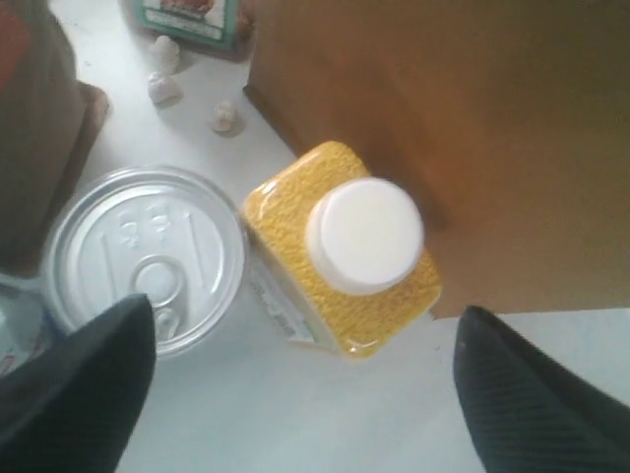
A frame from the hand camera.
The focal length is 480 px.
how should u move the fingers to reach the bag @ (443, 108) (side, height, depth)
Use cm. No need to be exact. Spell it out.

Five centimetres right, then four centimetres up, then nine centimetres forward.

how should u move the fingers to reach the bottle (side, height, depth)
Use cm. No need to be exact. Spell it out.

Two centimetres right, then zero centimetres up, then six centimetres forward.

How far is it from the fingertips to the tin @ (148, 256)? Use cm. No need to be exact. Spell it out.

Ten centimetres.

